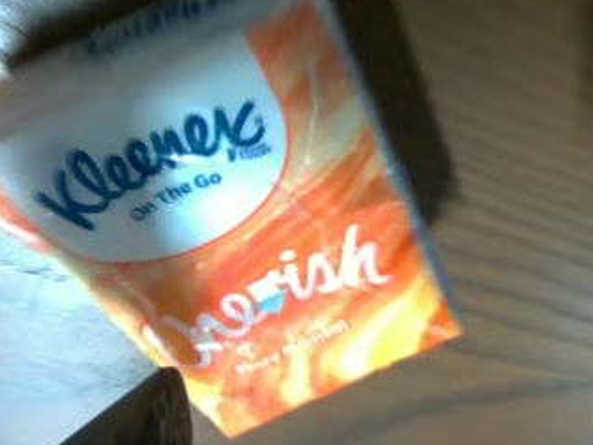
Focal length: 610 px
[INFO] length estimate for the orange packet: 7.5 cm
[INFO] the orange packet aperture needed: 4.9 cm
